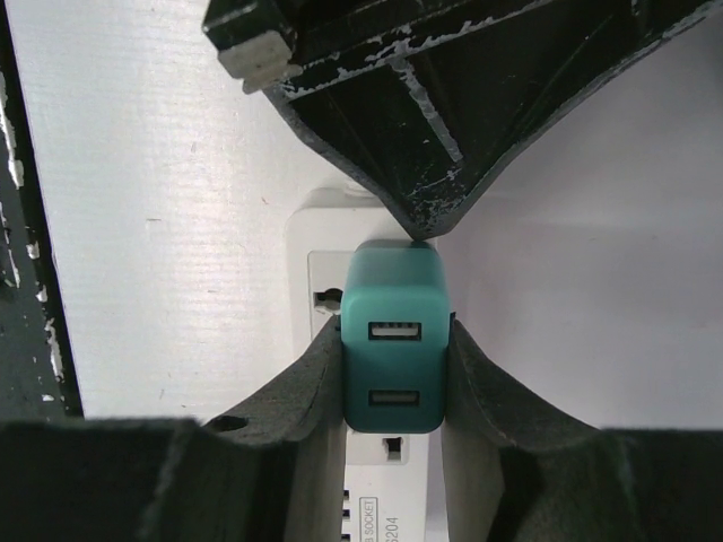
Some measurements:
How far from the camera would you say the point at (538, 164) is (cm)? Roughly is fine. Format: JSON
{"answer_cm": 17}

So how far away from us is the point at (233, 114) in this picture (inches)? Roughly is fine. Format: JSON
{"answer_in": 7}

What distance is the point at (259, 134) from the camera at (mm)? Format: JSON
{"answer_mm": 176}

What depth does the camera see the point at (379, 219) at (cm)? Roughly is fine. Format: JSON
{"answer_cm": 15}

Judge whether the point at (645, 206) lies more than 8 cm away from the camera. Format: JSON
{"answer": true}

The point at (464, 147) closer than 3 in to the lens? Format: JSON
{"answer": false}

